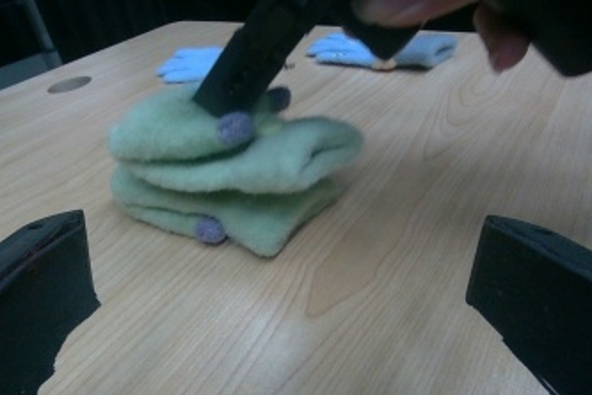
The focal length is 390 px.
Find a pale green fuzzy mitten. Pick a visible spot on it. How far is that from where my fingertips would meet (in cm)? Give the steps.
Where the fingertips would meet: at (276, 239), depth ≈ 11.4 cm
Pale green fuzzy mitten: at (255, 217), depth ≈ 18.0 cm
Ahead = object depth − fingertip depth = 18.0 − 11.4 = 6.6 cm
Right of the fingertips ≈ -0.4 cm
Down from the fingertips ≈ -0.6 cm
Total distance = √(ahead² + right² + down²) = √(6.6² + (-0.4)² + (-0.6)²) = 6.6 cm
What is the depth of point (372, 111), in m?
0.283
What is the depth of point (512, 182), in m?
0.200
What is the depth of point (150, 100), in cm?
18.3
